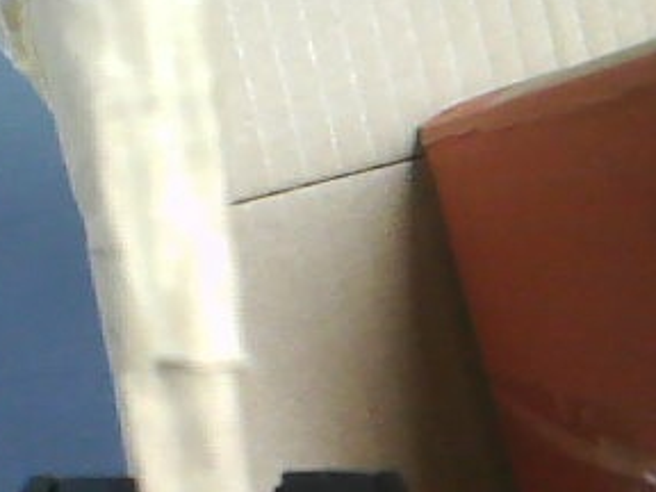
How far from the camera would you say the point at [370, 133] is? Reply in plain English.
As far as I can tell, the point at [370, 133] is 273 mm from the camera.
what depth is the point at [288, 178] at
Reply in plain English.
The distance between the camera and the point at [288, 178] comes out to 268 mm.
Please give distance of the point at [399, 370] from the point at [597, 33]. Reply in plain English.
The point at [399, 370] and the point at [597, 33] sit about 96 mm from each other.
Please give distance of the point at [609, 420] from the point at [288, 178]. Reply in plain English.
The point at [609, 420] and the point at [288, 178] sit about 91 mm from each other.
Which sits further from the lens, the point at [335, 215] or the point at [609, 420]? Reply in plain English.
Out of the point at [609, 420] and the point at [335, 215], the one further from the camera is the point at [335, 215].
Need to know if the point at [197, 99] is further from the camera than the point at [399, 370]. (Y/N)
N
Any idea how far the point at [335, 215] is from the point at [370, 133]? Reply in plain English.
The real-world distance between the point at [335, 215] and the point at [370, 133] is approximately 21 mm.
